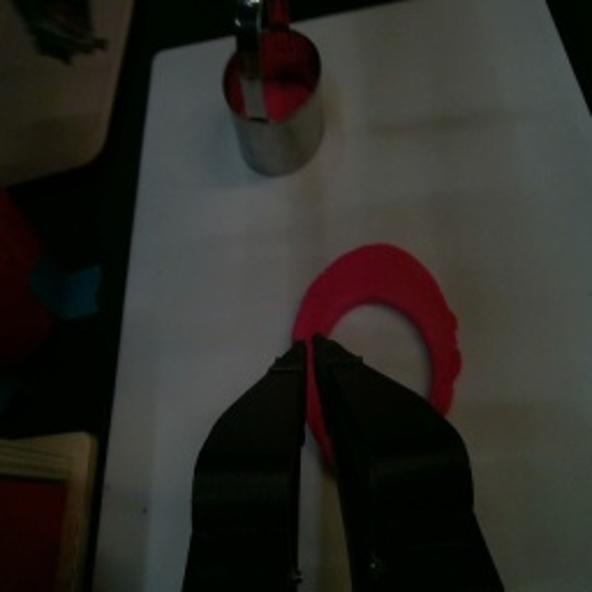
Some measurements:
Input: Out of pixel (5, 304) and pixel (54, 271), which one is the farther away?
Output: pixel (54, 271)
Input: Work out whether pixel (542, 512) or pixel (98, 105) is the more distant one.
Output: pixel (98, 105)
Input: Q: distance between pixel (5, 304) and pixel (54, 271) in metres? Number only.
Output: 0.031
Input: Find the distance between pixel (496, 49) and the camera. In metres, please. Number only.
Output: 0.216
Input: the depth at pixel (35, 324) in metres? Number only.
Output: 0.191
